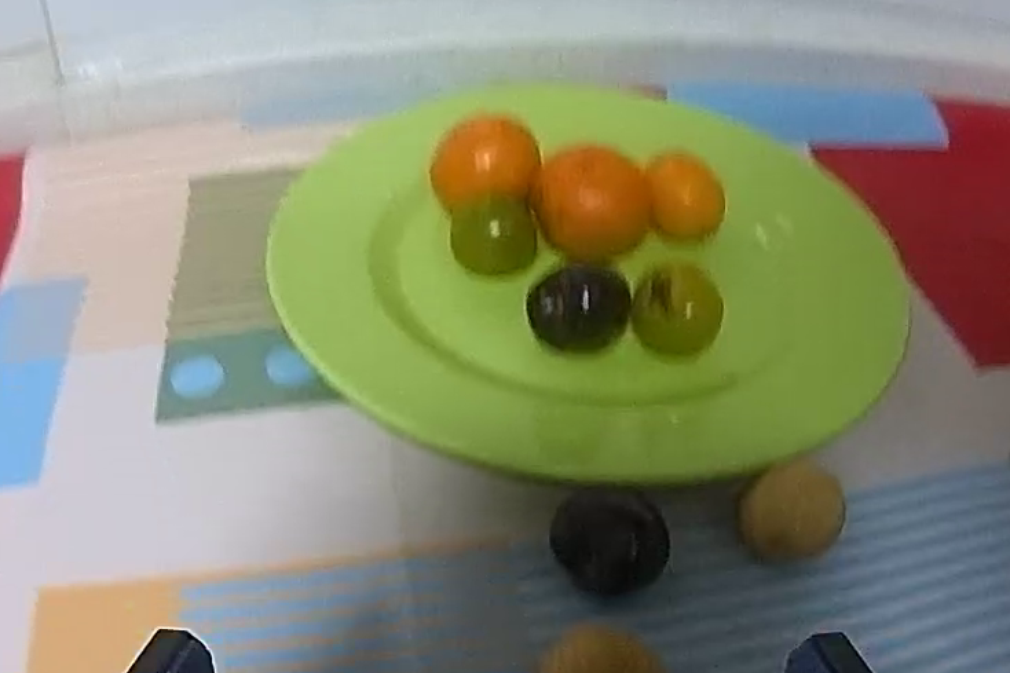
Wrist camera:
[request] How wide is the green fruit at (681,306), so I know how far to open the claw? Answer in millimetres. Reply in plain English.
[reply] About 27mm, judging by the image.
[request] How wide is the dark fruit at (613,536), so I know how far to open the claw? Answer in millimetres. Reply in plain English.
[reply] About 29mm, judging by the image.
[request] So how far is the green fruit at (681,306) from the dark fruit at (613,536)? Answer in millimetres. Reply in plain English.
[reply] About 83mm, straight-line.
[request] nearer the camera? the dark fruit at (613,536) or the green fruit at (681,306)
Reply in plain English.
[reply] The dark fruit is in front.
